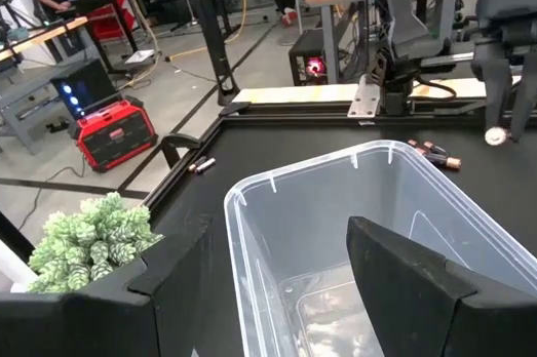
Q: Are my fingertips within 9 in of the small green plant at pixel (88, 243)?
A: No
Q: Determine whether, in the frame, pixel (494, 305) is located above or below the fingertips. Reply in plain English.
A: In the frame, pixel (494, 305) is below the fingertips.
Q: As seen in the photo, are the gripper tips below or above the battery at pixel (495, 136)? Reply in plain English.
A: In the photo, the gripper tips are below the battery at pixel (495, 136).
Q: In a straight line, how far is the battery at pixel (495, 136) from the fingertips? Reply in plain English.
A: Measured at the fingertips, my distance to the battery at pixel (495, 136) is 314 mm.
